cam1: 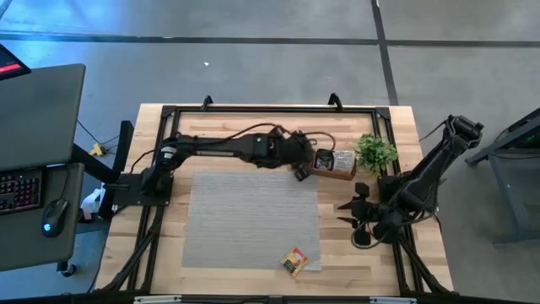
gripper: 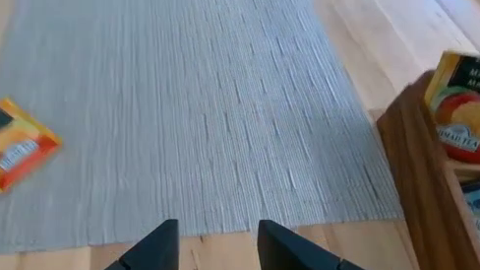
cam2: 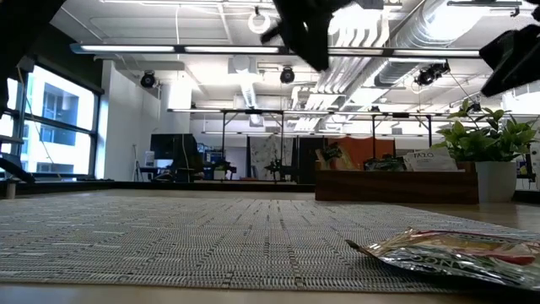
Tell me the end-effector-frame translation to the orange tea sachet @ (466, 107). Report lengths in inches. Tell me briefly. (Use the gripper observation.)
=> Looks like 7.6 inches right, 0.8 inches up and 5.7 inches forward.
